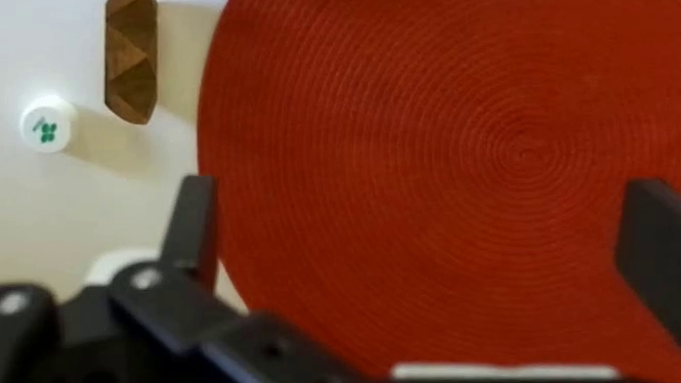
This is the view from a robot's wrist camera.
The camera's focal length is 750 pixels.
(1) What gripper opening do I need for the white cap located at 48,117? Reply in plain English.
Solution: The physical width of the white cap located at 48,117 comes out to 3.0 centimeters.
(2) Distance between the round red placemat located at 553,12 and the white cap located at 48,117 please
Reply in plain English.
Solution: The estimated distance from the white cap located at 48,117 to the round red placemat located at 553,12 is 28.0 centimeters.
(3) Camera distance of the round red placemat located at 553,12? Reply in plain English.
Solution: The z-distance from the camera to the round red placemat located at 553,12 is 40.2 centimeters.
